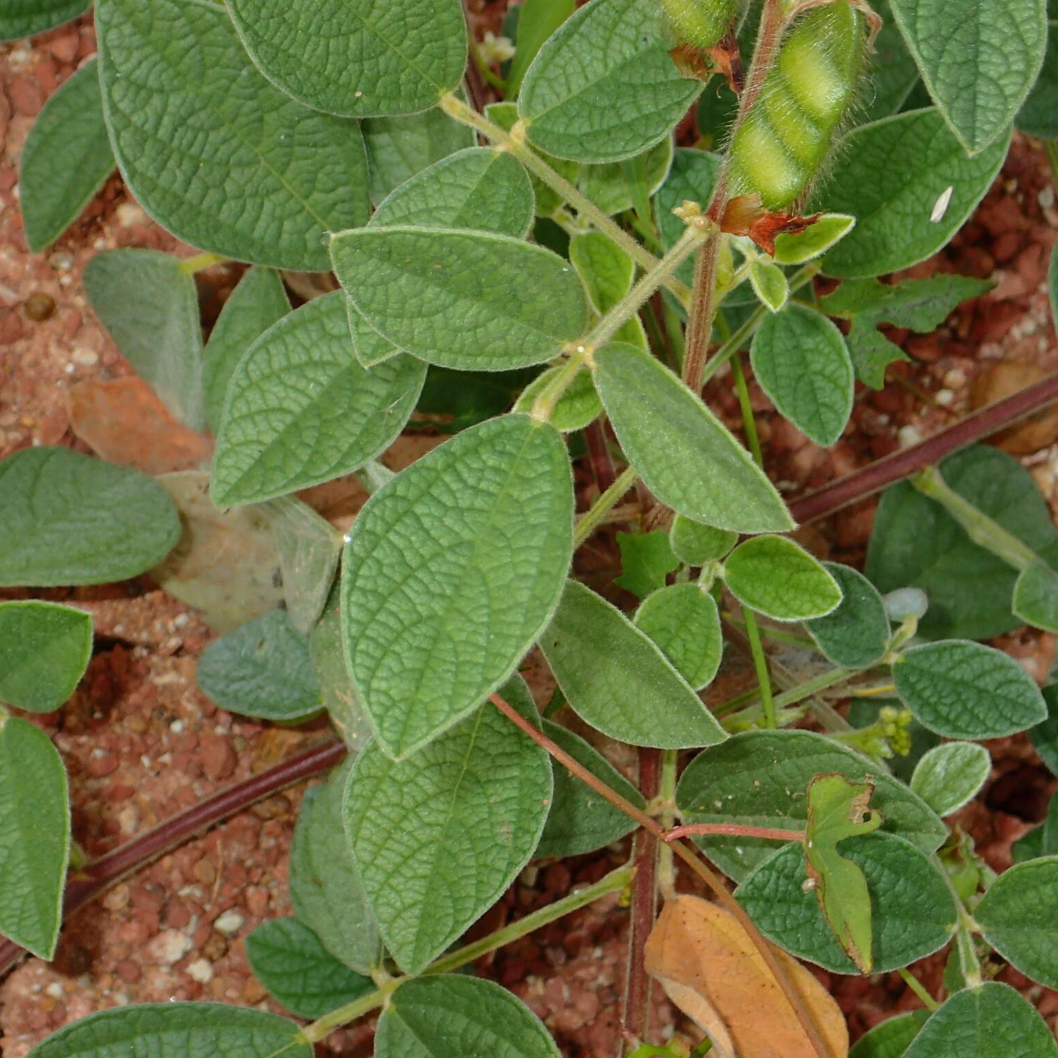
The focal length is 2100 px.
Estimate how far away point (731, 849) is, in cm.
22.2
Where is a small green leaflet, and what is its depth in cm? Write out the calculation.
Location: (456, 576)
Endpoints: (379, 740), (529, 418)
Size in pixels = √((529 − 379)² + (740 − 418)²) = 355 px
Physical size ≈ 3.0 cm
Depth = focal length × physical size ÷ size in pixels = 2100 × 3.0 ÷ 355 = 17.7 cm
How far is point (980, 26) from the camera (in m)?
0.17
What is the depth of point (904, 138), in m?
0.21
